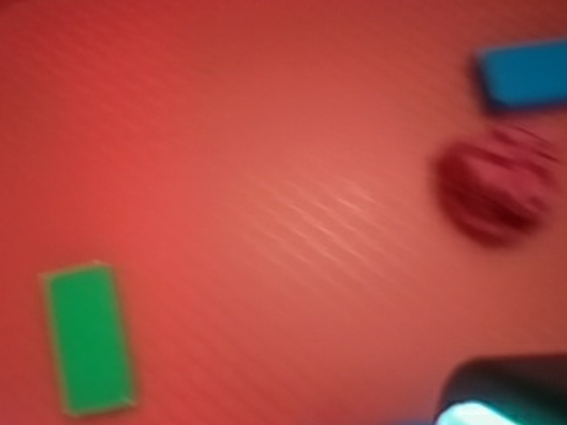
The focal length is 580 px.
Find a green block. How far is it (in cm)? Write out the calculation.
Pixel: (92, 357)
Endpoints: (74, 269), (102, 411)
Apparent size = √((102 - 74)² + (411 - 269)²) = 145 px
Real size ≈ 7.3 cm
Distance from the camera = focal length × real size / apparent size = 580 × 7.3 / 145 = 29.2 cm
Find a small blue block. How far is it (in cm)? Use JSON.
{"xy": [544, 74], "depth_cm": 31.3}
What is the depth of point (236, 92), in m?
0.33
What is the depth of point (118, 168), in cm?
32.5
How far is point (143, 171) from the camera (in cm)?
32.4
